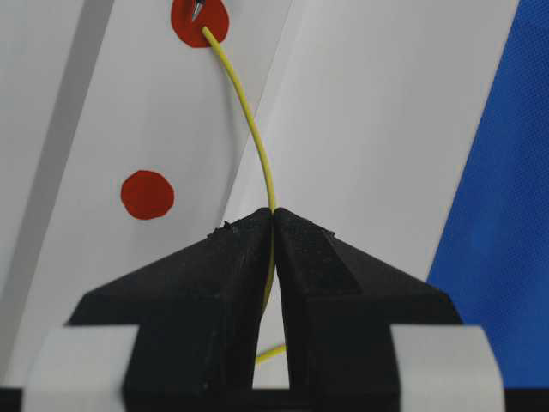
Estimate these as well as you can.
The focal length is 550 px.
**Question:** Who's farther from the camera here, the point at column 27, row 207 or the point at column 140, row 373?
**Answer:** The point at column 27, row 207.

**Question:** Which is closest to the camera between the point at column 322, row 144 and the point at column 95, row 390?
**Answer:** The point at column 95, row 390.

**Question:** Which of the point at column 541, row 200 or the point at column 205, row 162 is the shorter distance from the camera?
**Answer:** The point at column 205, row 162.

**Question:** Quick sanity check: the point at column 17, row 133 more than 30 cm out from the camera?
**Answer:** No.

